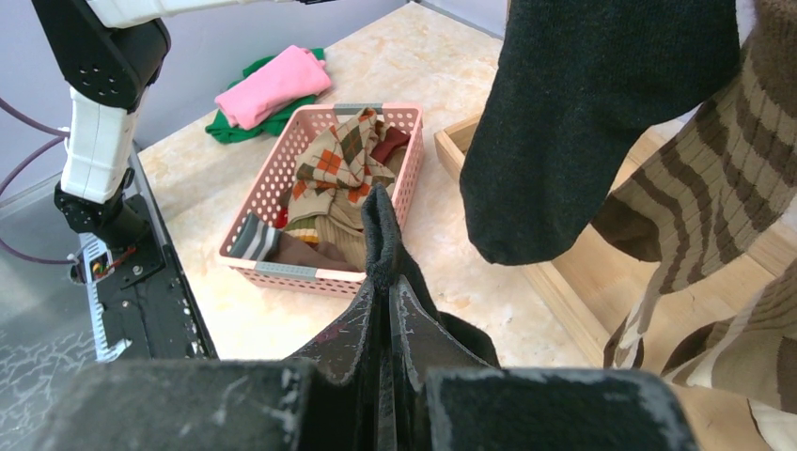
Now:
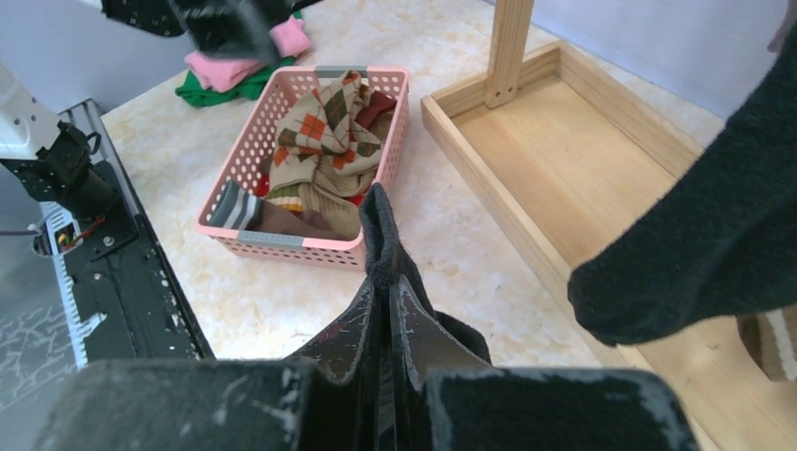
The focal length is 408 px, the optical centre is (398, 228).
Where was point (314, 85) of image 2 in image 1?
[332, 122]
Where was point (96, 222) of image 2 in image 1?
[127, 252]
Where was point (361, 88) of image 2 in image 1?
[376, 124]
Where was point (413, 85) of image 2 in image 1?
[427, 120]
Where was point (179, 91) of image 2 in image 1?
[208, 129]
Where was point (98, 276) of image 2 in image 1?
[126, 304]
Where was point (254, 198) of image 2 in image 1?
[273, 230]
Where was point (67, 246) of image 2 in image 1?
[100, 275]
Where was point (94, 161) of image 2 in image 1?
[128, 194]
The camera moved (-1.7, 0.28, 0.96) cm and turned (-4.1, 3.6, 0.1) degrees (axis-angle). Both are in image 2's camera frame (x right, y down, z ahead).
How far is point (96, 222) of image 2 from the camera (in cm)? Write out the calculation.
In image 1: (127, 252)
Lens distortion: small
Corrected for the turn = (127, 252) rotated by (4.1, -3.6, -0.1) degrees = (89, 224)
Parallax in x = 89 - 96 = -7 px, too small to triangulate
Depth ≈ 59.3 cm
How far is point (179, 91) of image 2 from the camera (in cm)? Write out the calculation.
In image 1: (208, 129)
Lens distortion: small
Corrected for the turn = (208, 129) rotated by (4.1, -3.6, -0.1) degrees = (171, 94)
Parallax in x = 171 - 179 = -8 px, too small to triangulate
Depth ≈ 71.7 cm
